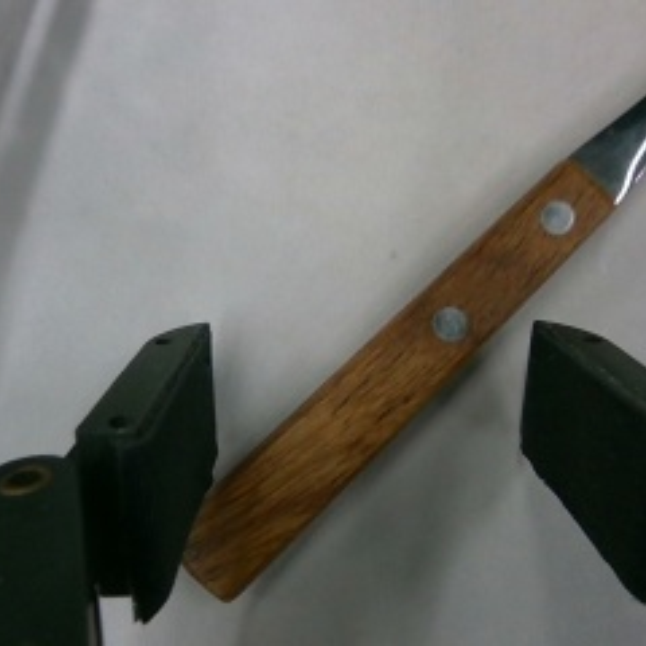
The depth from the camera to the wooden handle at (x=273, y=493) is 0.099 metres.
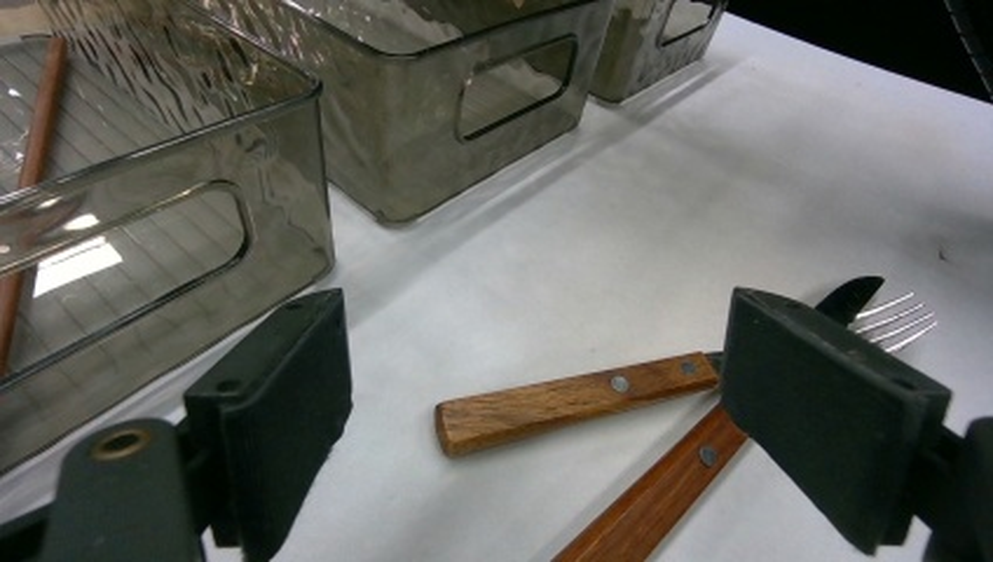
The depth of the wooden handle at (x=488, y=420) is 0.157 metres.
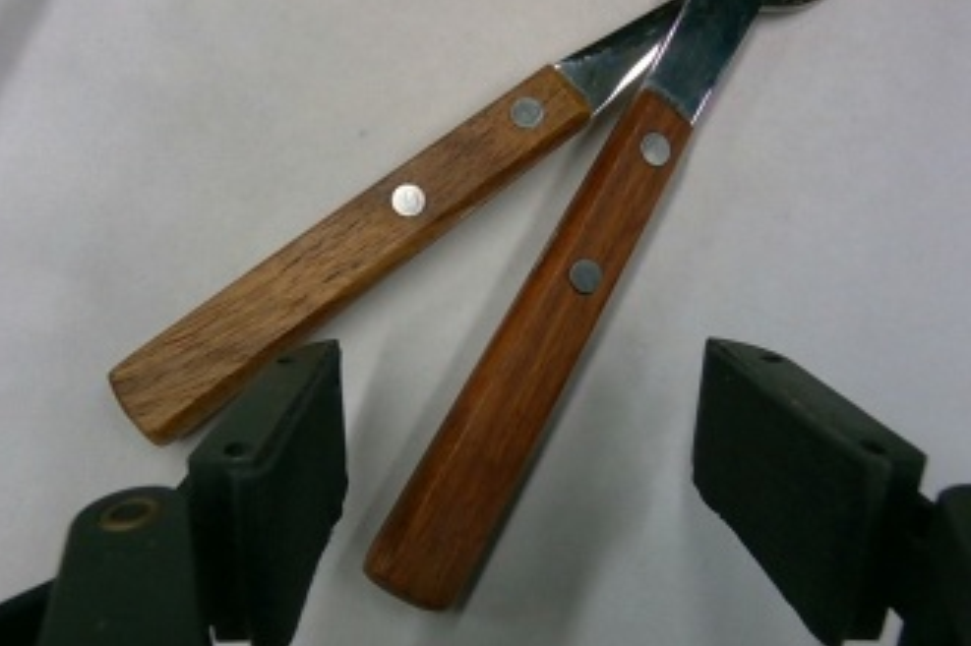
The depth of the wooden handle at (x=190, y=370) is 0.110 metres.
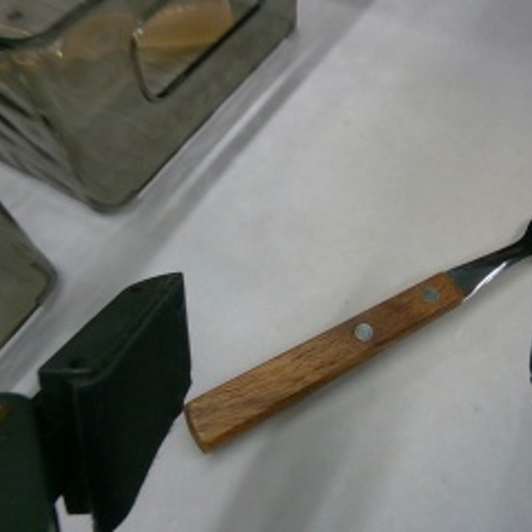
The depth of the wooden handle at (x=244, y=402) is 0.147 metres.
